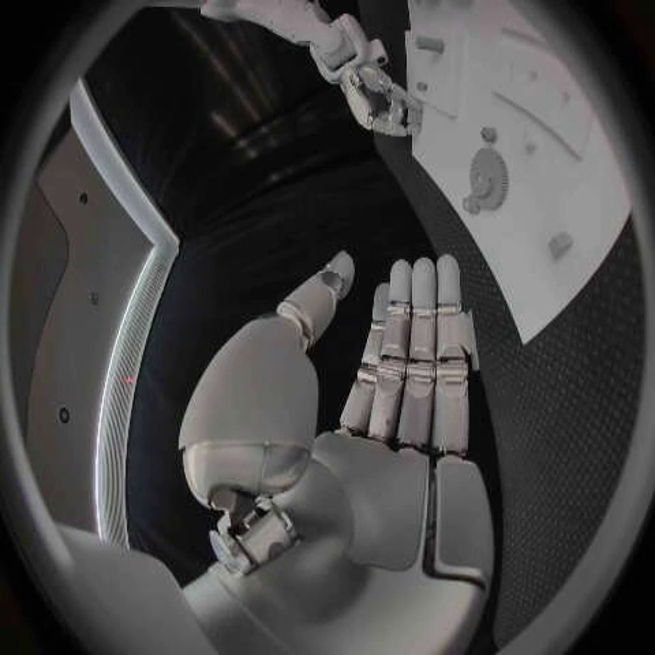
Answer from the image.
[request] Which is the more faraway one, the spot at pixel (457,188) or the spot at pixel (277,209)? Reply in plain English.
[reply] Farther: the spot at pixel (277,209)
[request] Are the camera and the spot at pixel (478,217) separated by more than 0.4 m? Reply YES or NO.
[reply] NO
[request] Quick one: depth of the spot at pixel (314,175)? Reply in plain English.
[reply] Its depth is about 1.211 m.
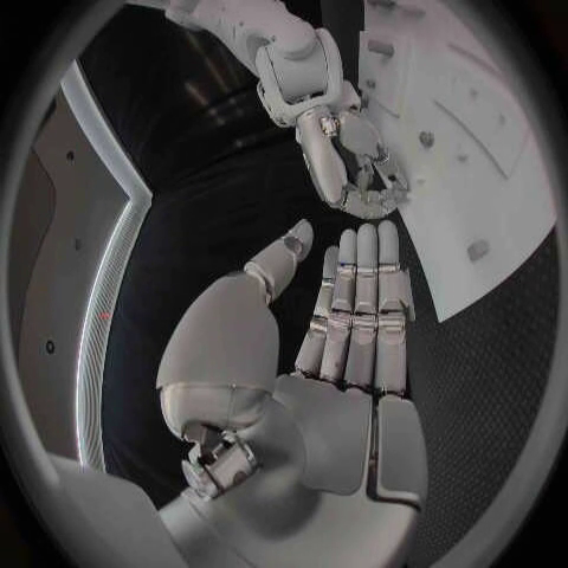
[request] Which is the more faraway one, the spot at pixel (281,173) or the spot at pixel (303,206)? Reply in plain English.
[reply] Farther: the spot at pixel (281,173)
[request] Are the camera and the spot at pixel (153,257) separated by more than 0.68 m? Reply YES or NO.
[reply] YES
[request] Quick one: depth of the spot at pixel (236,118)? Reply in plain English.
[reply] Its depth is about 0.949 m.
